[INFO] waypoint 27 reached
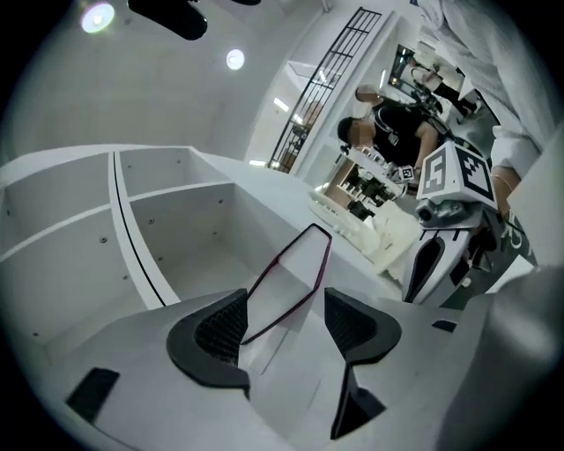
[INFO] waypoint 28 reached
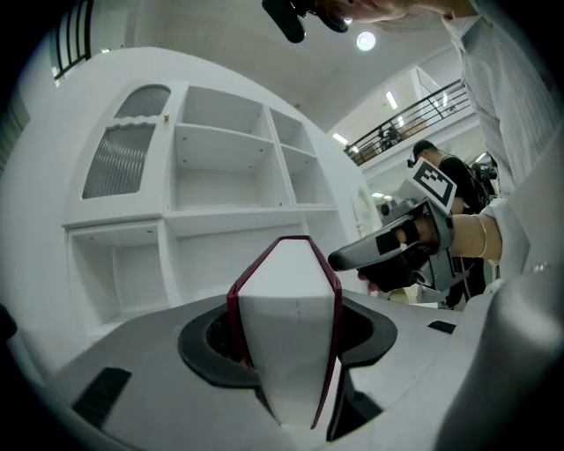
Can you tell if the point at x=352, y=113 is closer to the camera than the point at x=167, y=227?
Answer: no
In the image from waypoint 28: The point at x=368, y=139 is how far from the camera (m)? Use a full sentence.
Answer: Looking through the camera, the point at x=368, y=139 is about 3.26 meters away.
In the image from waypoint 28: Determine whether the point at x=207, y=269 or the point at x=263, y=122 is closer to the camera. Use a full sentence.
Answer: Between the point at x=207, y=269 and the point at x=263, y=122, the one that comes first in depth is the point at x=207, y=269.
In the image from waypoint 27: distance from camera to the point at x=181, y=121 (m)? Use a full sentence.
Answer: The camera sees the point at x=181, y=121 at a depth of 2.27 meters.
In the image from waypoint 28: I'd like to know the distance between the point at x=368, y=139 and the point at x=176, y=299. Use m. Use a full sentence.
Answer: The point at x=368, y=139 and the point at x=176, y=299 are 4.99 meters apart.
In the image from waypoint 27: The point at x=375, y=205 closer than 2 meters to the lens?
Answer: no
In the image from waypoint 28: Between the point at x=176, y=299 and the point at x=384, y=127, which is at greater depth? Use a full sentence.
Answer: For the point at x=176, y=299 versus the point at x=384, y=127, the deeper object is the point at x=384, y=127.
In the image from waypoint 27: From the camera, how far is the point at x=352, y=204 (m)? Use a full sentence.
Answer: In camera coordinates, the point at x=352, y=204 has a depth of 3.79 meters.
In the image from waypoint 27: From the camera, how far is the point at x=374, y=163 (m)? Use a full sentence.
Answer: The point at x=374, y=163 is at a depth of 2.78 meters.
